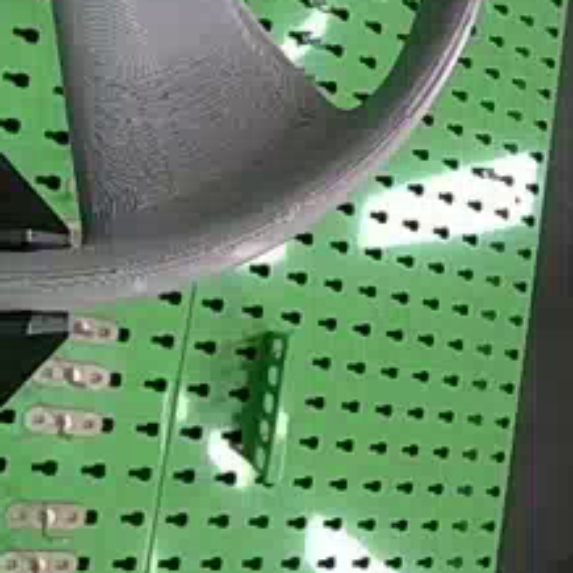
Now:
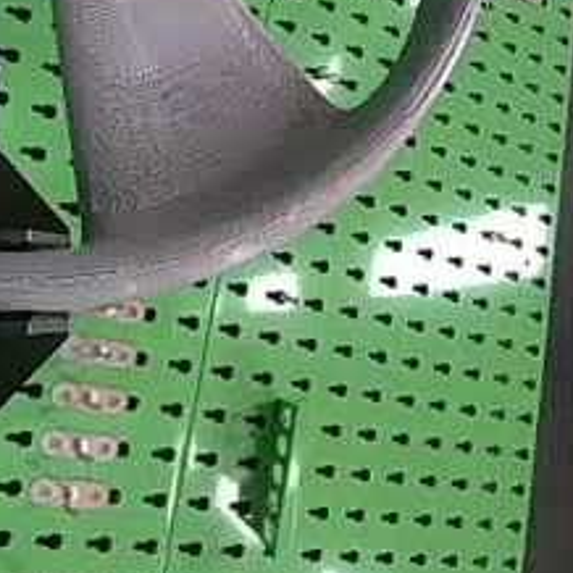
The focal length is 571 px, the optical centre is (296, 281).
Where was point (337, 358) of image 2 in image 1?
[327, 292]
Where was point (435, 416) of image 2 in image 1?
[423, 350]
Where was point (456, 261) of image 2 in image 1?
[446, 197]
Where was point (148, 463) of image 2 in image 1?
[140, 393]
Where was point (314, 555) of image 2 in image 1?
[304, 483]
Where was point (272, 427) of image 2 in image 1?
[262, 358]
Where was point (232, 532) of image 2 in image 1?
[224, 460]
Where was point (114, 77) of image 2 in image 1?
moved
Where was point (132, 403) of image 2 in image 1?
[123, 334]
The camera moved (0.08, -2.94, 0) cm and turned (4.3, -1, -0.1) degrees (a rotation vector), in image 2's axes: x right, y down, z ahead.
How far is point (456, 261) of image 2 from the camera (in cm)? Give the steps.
In image 1: (446, 197)
Lens distortion: small
With the camera's turn undone = (446, 197) rotated by (-4.3, 1, 0.1) degrees = (456, 240)
Shift in y = 240 − 261 = -21 px
Pixels from centre = 240 − 281 = -41 px
Depth = (focal length × move down − pixels from centre × move ahead) / shift = (571 × (-2.94) − (-41) × 0) / (-21) = (-1678.74 − 0) / (-21) = -1678.74 / (-21) = 79.9 cm
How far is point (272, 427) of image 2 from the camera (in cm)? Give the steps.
In image 1: (262, 358)
Lens distortion: small
With the camera's turn undone = (262, 358) rotated by (-4.3, 1, 0.1) degrees = (271, 402)
Shift in y = 402 − 427 = -25 px
Pixels from centre = 402 − 281 = 121 px
Depth = (focal length × move down − pixels from centre × move ahead) / shift = (571 × (-2.94) − 121 × 0) / (-25) = (-1678.74 − 0) / (-25) = -1678.74 / (-25) = 67.1 cm
